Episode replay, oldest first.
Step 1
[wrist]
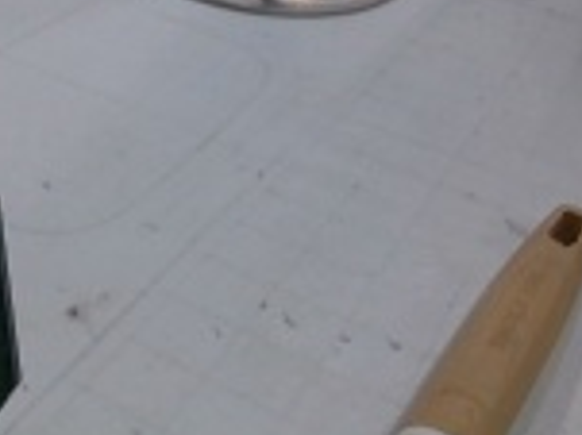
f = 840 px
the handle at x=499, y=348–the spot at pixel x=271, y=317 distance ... 0.06 meters
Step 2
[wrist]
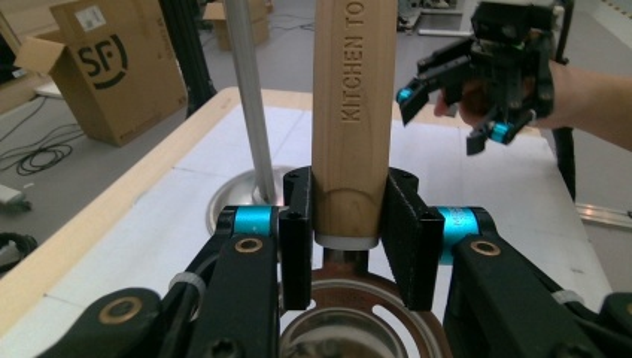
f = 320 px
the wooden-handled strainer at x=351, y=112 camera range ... 0.08 meters
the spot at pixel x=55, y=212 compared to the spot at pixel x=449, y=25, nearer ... The spot at pixel x=55, y=212
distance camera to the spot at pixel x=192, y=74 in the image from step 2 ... 1.31 meters
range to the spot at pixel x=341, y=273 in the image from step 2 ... 0.09 meters
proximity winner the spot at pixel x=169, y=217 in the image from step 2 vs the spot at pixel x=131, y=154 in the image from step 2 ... The spot at pixel x=169, y=217 in the image from step 2
